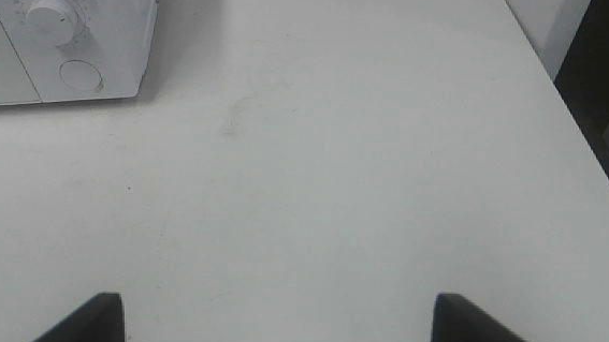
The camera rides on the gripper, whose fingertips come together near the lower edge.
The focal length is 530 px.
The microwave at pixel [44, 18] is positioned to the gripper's left.
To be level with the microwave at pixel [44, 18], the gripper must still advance 0.355 meters.
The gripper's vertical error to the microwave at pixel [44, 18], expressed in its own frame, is 0.046 meters up.
